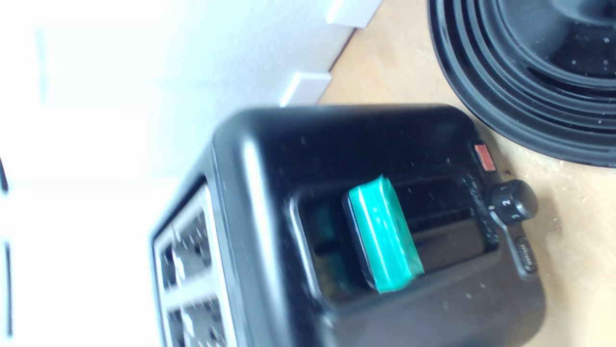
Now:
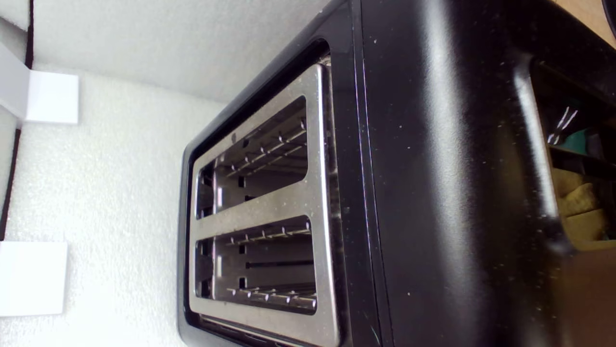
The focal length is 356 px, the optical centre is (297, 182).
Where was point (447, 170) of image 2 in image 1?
[270, 258]
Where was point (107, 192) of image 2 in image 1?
[90, 273]
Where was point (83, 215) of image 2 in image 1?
[74, 297]
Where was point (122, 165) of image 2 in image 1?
[99, 246]
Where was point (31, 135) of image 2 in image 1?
[19, 239]
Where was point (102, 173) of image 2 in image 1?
[83, 257]
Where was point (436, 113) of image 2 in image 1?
[260, 222]
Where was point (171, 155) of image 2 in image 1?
[140, 227]
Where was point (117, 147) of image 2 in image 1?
[92, 231]
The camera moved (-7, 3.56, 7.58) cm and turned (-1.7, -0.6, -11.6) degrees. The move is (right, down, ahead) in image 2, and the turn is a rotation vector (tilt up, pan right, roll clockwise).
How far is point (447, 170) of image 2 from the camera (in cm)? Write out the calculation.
Match in image 1: (270, 258)
Lens distortion: small
Corrected for the turn = (270, 258) rotated by (1.7, 0.6, 11.6) degrees = (260, 240)
Parallax in x = 260 - 447 = -187 px
Pixels from centre = 260 - 297 = -37 px
Depth = (focal length * move right - pixels from centre * move ahead) / parallax = (356 * (-7) - (-37) * 7.58) / (-187) = (-2492 - (-280.46)) / (-187) = -2211.54 / (-187) = 11.8 cm
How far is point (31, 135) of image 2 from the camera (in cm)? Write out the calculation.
Match in image 1: (19, 239)
Lens distortion: small
Corrected for the turn = (19, 239) rotated by (1.7, 0.6, 11.6) degrees = (21, 172)
Parallax in y = 172 - 135 = 37 px
Pixels from centre = 172 - 182 = -10 px
Depth = (focal length * move down - pixels from centre * move ahead) / parallax = (356 * 3.56 - (-10) * 7.58) / 37 = (1267.36 - (-75.8)) / 37 = 1343.16 / 37 = 36.3 cm
